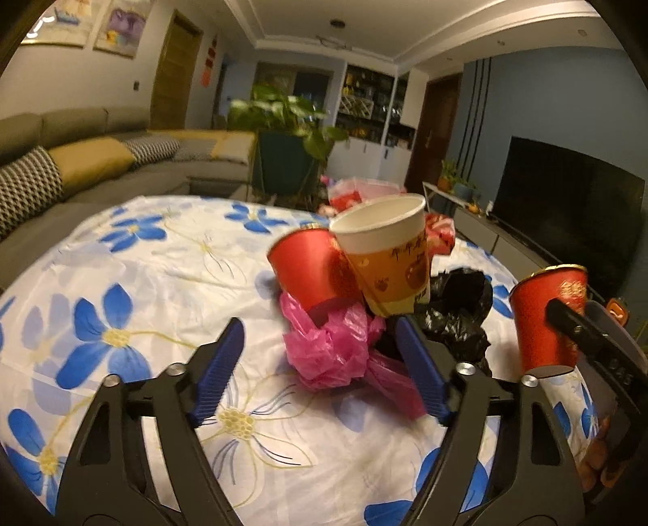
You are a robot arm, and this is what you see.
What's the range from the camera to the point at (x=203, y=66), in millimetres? Around 2541 millimetres.
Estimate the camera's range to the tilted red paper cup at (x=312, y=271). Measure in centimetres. Somewhere near 18.7 centimetres.
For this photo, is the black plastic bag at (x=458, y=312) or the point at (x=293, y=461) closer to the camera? It looks like the point at (x=293, y=461) is nearer.
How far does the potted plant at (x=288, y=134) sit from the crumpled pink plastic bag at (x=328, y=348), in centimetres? 49.8 centimetres
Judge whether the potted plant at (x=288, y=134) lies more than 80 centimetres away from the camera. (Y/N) N.
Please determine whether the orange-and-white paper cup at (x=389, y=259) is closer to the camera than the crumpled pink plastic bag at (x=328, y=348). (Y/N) N.
